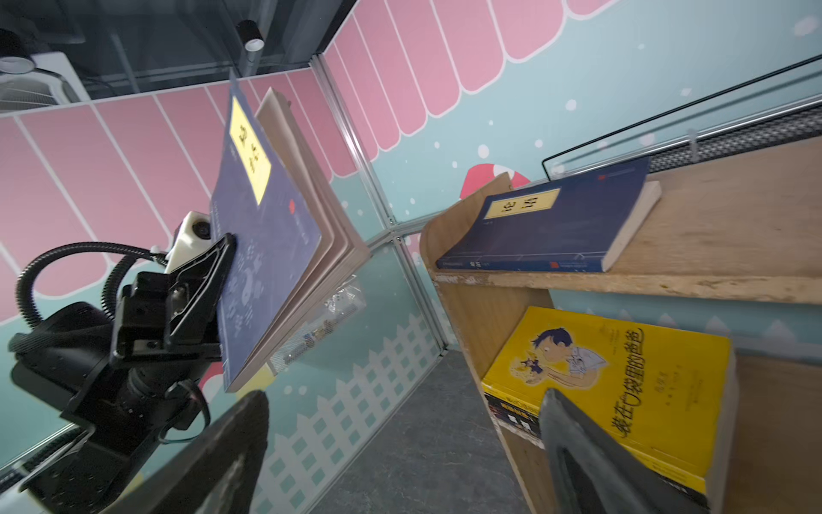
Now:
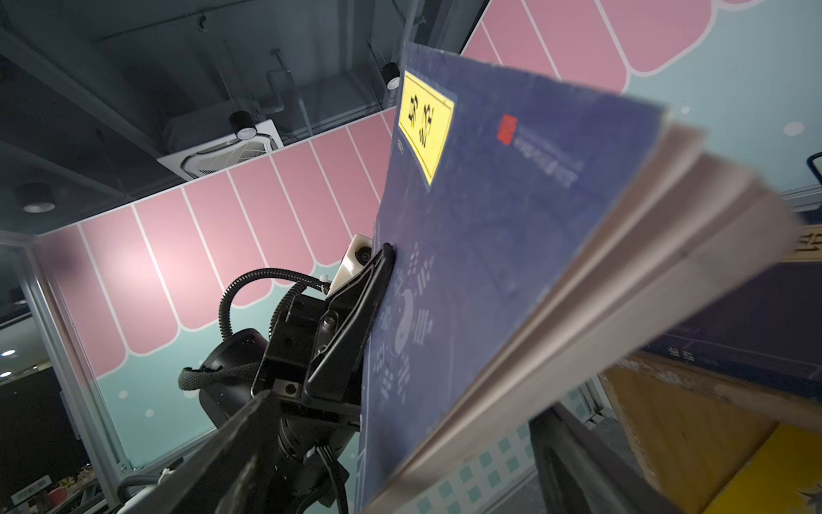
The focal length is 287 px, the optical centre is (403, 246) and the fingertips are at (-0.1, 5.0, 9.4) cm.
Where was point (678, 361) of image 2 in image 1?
[474, 269]
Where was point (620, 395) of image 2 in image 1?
[449, 303]
